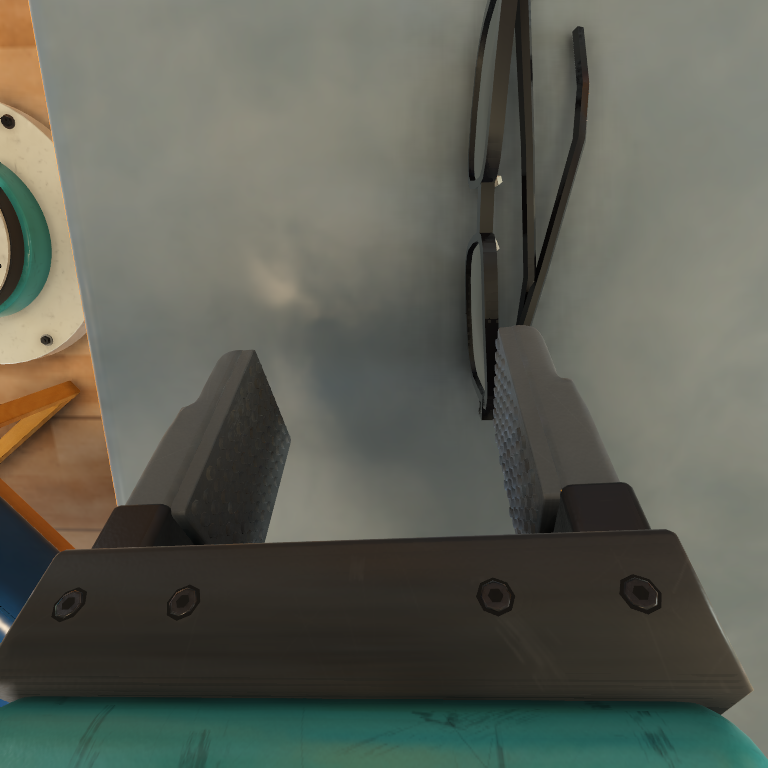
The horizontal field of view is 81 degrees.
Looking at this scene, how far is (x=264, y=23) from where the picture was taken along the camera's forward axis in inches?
6.11

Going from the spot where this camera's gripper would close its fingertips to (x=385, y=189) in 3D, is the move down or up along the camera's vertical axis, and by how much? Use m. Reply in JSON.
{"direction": "up", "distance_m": 0.075}

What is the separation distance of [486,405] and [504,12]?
0.351 ft

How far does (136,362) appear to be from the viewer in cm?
18.9

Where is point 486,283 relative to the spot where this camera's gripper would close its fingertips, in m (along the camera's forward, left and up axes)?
(0.002, -0.031, 0.032)

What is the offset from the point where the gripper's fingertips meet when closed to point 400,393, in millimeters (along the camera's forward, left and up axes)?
(56, -7, -2)

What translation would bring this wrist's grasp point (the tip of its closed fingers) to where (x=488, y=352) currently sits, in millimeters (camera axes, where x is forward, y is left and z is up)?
(6, -33, 11)

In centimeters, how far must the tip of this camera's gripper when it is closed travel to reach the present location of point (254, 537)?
5.2

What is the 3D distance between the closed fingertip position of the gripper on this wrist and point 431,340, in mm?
57

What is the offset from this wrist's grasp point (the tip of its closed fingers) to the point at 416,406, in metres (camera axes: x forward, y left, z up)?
(0.058, -0.014, -0.008)

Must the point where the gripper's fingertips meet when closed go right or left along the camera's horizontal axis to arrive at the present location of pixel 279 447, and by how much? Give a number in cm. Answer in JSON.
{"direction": "left", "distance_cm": 3.1}

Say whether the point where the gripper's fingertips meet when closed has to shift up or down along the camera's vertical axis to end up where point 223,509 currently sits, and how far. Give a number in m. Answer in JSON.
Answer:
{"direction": "down", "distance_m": 0.026}

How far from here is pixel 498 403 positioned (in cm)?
12.4

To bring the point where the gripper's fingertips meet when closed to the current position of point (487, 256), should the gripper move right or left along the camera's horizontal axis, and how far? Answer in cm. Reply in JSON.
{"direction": "right", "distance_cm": 3.1}

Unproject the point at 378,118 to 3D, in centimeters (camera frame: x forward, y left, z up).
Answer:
(16.2, 0.2, 9.6)

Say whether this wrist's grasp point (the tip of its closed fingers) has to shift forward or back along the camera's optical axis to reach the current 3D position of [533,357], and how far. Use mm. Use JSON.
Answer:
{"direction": "back", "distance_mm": 28}

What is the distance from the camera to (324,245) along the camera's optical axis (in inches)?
6.83

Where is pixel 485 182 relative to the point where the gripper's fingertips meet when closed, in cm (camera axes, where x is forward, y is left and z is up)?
(0.3, -3.1, 6.3)
